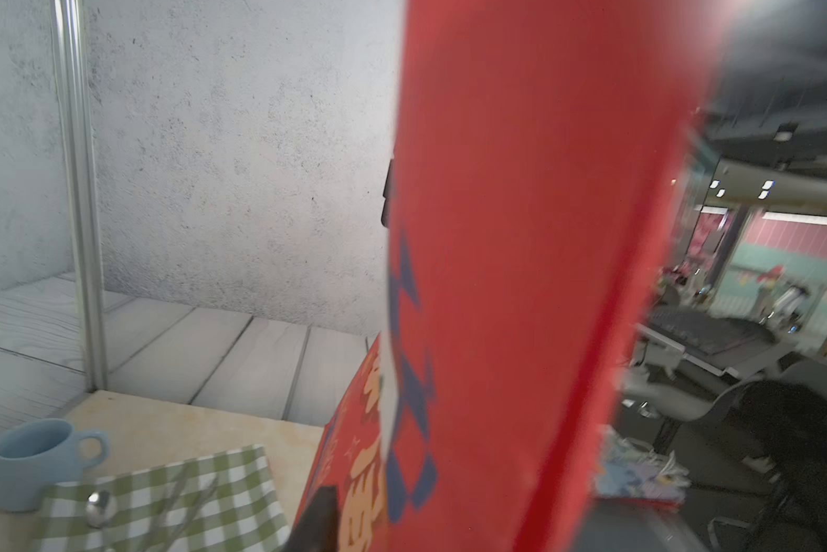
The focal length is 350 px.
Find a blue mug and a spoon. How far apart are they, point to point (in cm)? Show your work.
Blue mug: pixel (28, 462), depth ≈ 48.9 cm
Spoon: pixel (99, 508), depth ≈ 50.7 cm
Difference in the image plane ≈ 11.1 cm
Depth difference = 50.7 − 48.9 = 1.8 cm
Total distance = √(difference in the image plane² + depth difference²) = √(11.1² + 1.8²) = 11.2 cm
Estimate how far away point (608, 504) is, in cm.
74.0
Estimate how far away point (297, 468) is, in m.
0.67
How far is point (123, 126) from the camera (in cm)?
64.9
